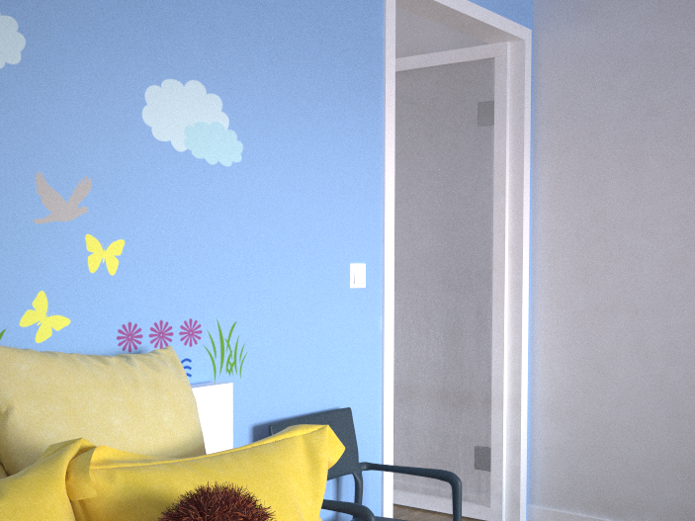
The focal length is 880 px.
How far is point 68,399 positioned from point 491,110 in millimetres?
2587

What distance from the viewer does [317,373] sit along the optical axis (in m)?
2.70

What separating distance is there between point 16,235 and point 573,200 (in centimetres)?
241

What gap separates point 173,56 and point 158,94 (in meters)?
0.11

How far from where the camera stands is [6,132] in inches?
75.7

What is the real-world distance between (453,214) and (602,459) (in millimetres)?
1226

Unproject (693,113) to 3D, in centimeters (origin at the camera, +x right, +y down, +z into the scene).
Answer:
(133, -56, 336)

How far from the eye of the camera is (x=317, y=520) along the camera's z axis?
5.36 feet

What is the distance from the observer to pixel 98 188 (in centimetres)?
210

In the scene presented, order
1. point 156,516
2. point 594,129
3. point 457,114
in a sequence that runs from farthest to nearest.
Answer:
point 457,114
point 594,129
point 156,516

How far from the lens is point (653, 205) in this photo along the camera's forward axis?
11.3 ft

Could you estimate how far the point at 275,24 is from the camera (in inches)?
101

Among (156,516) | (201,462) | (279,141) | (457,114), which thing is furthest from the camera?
(457,114)

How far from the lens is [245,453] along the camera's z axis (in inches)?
65.5

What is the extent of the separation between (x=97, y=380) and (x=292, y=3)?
1373mm

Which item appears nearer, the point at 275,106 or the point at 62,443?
the point at 62,443

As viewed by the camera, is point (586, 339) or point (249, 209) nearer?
point (249, 209)

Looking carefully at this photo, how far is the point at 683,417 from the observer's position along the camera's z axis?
3358 mm

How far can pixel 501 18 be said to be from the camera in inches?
140

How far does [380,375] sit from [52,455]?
5.40 ft

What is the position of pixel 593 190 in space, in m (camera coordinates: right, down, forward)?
(1.02, -0.29, 3.61)

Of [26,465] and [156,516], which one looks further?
[26,465]

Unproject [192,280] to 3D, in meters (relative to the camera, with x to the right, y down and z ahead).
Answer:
(-0.41, 0.05, 2.32)
